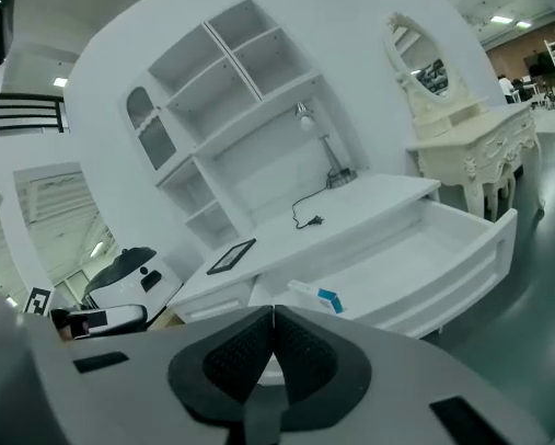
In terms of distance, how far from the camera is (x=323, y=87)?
61.0 cm

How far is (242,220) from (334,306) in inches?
27.45

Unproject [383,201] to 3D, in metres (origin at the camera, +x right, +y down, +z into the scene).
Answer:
(0.293, -0.059, 0.410)

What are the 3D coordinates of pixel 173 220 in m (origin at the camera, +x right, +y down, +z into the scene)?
(-0.780, -0.014, 1.114)

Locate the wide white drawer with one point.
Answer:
[439,247]

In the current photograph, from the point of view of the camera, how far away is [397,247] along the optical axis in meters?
0.40

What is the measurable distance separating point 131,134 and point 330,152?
1.09m

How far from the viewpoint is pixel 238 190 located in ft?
3.24

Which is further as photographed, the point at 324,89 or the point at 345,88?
the point at 345,88

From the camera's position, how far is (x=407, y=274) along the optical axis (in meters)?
0.31

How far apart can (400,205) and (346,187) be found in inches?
14.10

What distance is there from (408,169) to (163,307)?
1727 millimetres

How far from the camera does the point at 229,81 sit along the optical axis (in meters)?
0.74

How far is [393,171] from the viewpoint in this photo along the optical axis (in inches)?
33.96

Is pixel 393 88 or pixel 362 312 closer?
pixel 362 312

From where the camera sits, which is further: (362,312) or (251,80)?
(251,80)

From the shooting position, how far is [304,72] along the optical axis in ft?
2.14

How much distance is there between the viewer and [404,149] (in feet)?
2.66
